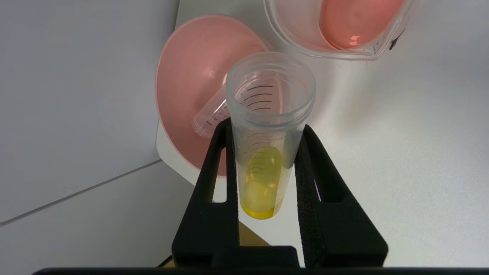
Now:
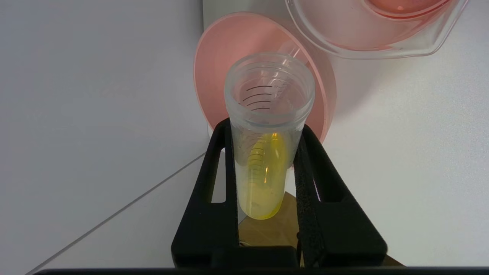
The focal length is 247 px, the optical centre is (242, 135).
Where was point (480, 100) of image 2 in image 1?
[403, 130]
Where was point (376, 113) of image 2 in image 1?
[323, 135]
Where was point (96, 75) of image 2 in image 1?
[48, 46]
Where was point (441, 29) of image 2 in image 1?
[384, 42]
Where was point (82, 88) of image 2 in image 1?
[27, 55]
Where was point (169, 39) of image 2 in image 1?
[138, 35]
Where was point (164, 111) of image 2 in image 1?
[116, 107]
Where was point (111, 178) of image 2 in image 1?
[33, 169]
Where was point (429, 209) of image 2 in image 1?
hidden
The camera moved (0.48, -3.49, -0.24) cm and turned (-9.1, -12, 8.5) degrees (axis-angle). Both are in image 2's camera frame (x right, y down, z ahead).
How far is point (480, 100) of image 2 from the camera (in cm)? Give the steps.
Match in image 1: (403, 130)
Lens distortion: small
Without the rotation = (403, 130) rotated by (9.1, 12, -8.5) degrees = (489, 52)
Shift in y = 52 - 100 = -48 px
Pixels from centre = 52 - 135 = -83 px
Depth = (focal length * move down - pixels from centre * move ahead) / shift = (247 * (-3.49) - (-83) * (-0.24)) / (-48) = (-862.03 - 19.92) / (-48) = -881.95 / (-48) = 18.4 cm
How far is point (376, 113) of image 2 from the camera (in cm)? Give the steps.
Match in image 1: (323, 135)
Lens distortion: small
Without the rotation = (323, 135) rotated by (9.1, 12, -8.5) degrees = (383, 76)
Shift in y = 76 - 113 = -37 px
Pixels from centre = 76 - 135 = -59 px
Depth = (focal length * move down - pixels from centre * move ahead) / shift = (247 * (-3.49) - (-59) * (-0.24)) / (-37) = (-862.03 - 14.16) / (-37) = -876.19 / (-37) = 23.7 cm
